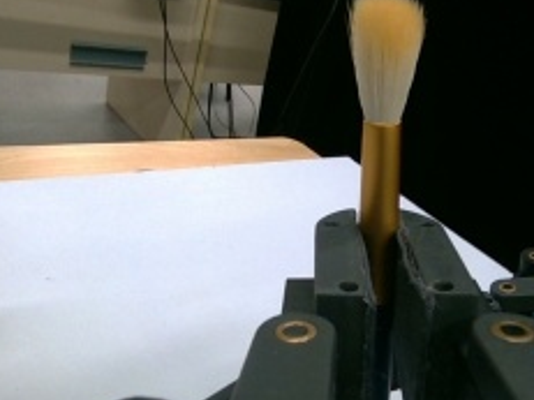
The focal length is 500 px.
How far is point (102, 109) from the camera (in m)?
1.971
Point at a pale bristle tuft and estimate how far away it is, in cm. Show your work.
Pixel: (387, 10)
Edge pixels: (354, 57), (417, 57)
Size in the image = 417 - 354 = 63 px
Physical size ≈ 1.1 cm
Distance = focal length · physical size / size in the image = 500 · 1.1 / 63 = 8.7 cm
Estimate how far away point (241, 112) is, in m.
2.003
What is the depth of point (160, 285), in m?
0.334
